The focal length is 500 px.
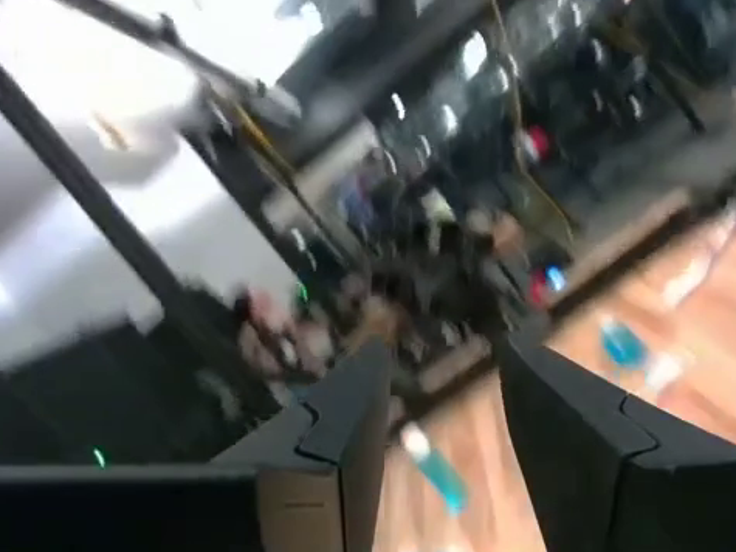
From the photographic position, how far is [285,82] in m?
4.42

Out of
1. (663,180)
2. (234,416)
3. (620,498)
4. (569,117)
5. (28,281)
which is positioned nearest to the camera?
(620,498)

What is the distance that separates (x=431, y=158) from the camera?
4587 mm

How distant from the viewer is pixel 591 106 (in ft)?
14.37

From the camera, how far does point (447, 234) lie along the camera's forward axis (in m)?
0.60

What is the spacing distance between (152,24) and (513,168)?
3.04 metres

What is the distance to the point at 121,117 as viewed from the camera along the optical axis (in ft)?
10.63

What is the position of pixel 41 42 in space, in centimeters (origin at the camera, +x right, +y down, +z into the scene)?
(-182.7, -130.9, 295.2)

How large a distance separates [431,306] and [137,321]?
76.2 cm

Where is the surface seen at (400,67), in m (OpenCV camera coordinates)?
(0.295, -1.839, 4.433)

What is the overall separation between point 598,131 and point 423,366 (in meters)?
4.53

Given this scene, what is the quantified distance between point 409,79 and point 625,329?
428.7 cm

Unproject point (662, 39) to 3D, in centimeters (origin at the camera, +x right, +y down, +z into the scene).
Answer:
(259.0, -207.9, 421.1)

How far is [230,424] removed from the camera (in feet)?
3.36

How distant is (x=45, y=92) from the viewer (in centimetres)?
291.5

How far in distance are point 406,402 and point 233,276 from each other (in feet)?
7.87

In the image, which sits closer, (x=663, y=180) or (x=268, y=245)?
(x=268, y=245)

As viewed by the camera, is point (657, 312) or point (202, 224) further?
point (202, 224)

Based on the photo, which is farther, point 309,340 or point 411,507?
point 309,340

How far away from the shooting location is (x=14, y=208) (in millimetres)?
2625

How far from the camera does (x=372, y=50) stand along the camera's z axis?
4399 mm

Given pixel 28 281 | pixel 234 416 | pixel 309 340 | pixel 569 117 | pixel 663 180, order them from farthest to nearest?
pixel 569 117
pixel 663 180
pixel 28 281
pixel 309 340
pixel 234 416

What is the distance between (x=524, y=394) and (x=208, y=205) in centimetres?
340.2
